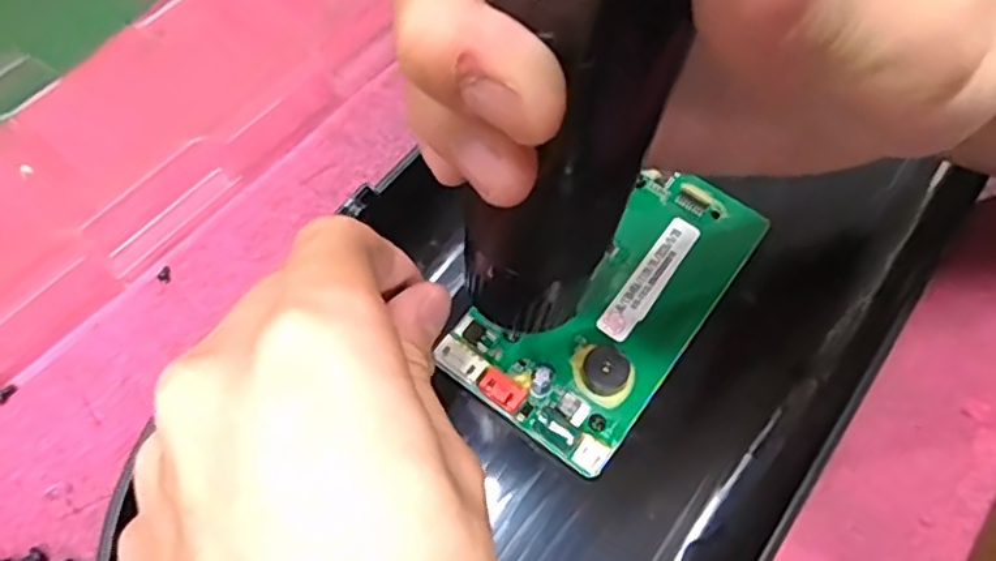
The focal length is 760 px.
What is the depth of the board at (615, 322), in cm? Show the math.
Endpoints: (689, 174), (512, 425)
Real span ~ 9.6 cm
Span in pixels = sqrt((689 - 512)**2 + (425 - 174)**2) = 307 px
Depth = focal length * real span / span in pixels = 760 * 9.6 / 307 = 23.8 cm
